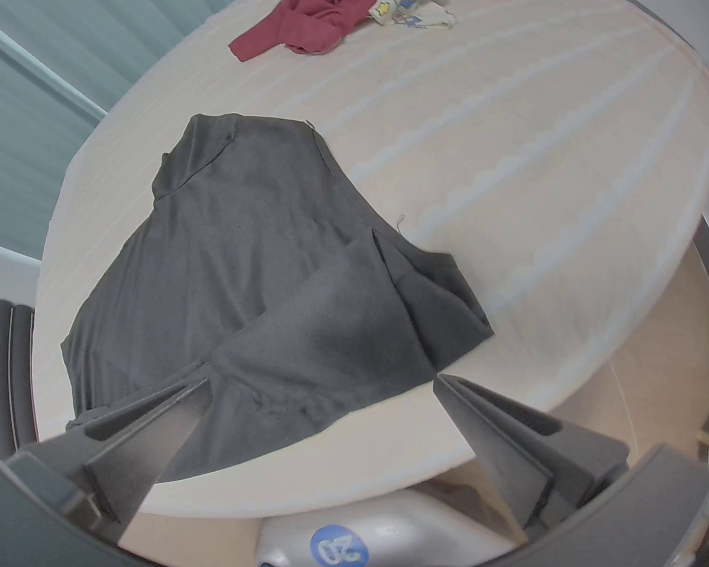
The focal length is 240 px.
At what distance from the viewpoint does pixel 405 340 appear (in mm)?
172

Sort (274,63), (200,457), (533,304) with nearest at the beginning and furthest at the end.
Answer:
1. (533,304)
2. (200,457)
3. (274,63)

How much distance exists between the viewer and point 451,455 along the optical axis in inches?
6.23

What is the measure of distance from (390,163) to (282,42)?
340mm

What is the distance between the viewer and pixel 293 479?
0.170m

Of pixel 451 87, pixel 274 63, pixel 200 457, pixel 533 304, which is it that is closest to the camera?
pixel 533 304

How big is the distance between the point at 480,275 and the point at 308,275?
134mm

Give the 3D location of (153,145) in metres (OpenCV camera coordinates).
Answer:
(-0.395, -0.272, 0.339)

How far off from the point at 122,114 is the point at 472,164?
109.0cm

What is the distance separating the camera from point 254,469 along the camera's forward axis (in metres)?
0.176

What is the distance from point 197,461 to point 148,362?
0.128 metres

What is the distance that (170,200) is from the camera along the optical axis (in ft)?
0.852

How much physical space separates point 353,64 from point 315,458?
0.430 m

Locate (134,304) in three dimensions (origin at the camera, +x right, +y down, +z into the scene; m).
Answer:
(-0.288, 0.035, 0.246)

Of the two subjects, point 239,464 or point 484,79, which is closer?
point 239,464

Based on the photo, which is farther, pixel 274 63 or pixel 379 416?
pixel 274 63

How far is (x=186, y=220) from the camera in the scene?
0.248 meters

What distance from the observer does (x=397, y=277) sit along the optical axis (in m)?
0.181

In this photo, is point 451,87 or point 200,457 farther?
point 451,87

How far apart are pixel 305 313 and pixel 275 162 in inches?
6.37

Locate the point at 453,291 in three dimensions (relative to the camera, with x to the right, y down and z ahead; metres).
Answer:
(0.070, 0.006, 0.170)

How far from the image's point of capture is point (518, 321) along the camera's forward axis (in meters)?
0.163

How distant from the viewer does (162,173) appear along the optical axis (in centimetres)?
25.8
